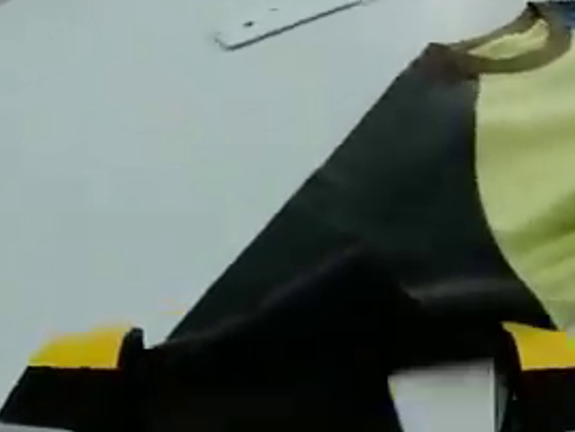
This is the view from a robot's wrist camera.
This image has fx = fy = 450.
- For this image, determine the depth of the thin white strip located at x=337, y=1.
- Depth: 38.6cm.
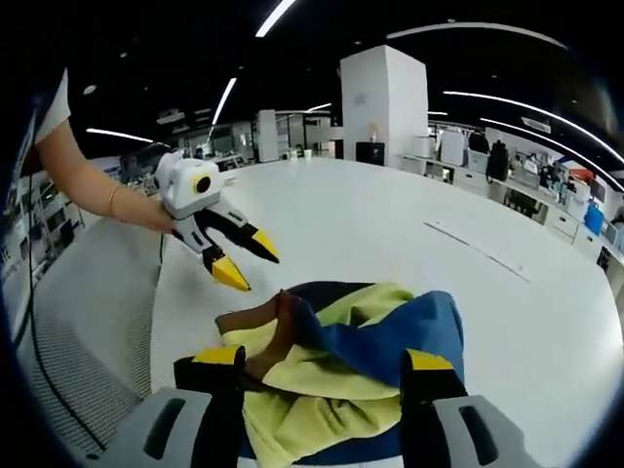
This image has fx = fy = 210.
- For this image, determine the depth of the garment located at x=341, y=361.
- Depth: 14.2cm.
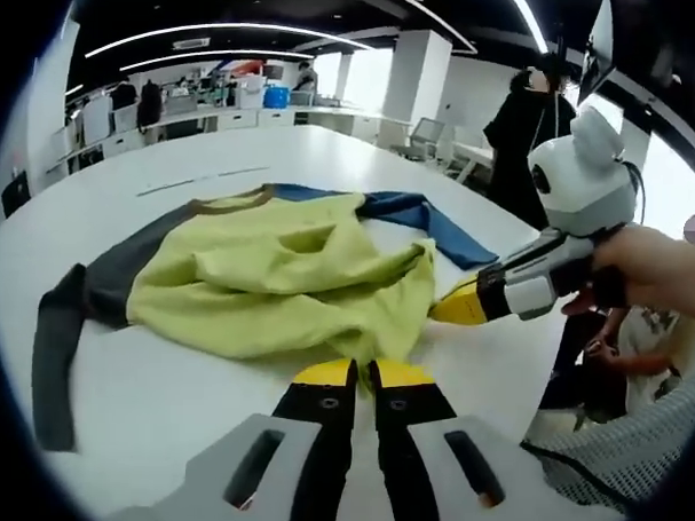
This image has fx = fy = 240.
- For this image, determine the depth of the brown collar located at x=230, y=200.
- Depth: 31.3cm.
